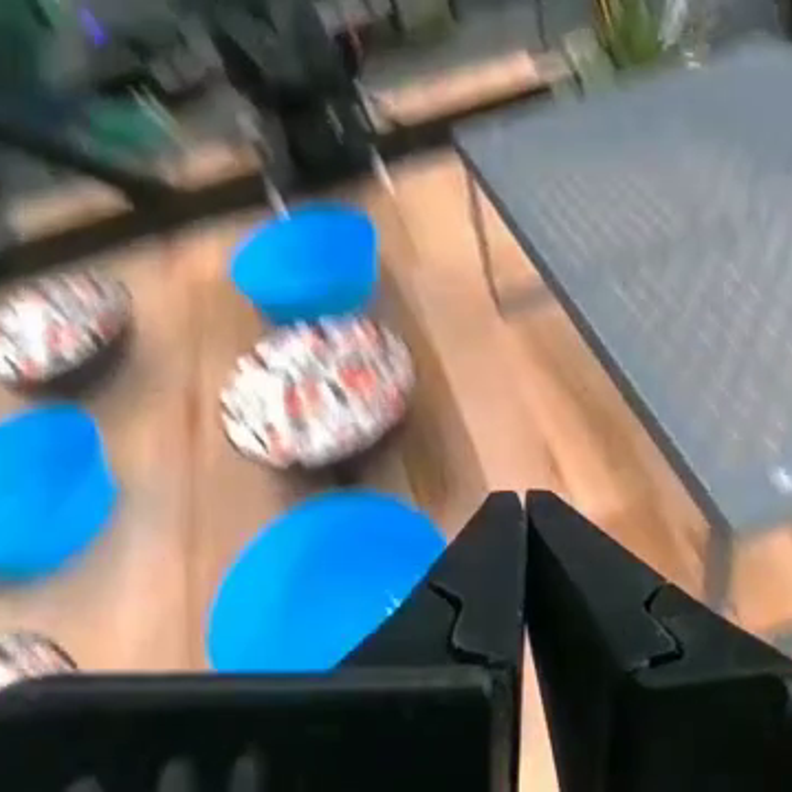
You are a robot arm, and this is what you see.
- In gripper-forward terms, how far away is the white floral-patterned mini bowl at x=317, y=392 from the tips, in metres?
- 0.351 m
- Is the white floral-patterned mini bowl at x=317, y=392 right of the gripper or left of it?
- left
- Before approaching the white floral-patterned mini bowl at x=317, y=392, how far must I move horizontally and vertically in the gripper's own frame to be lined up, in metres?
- 0.106 m to the left / 0.106 m down
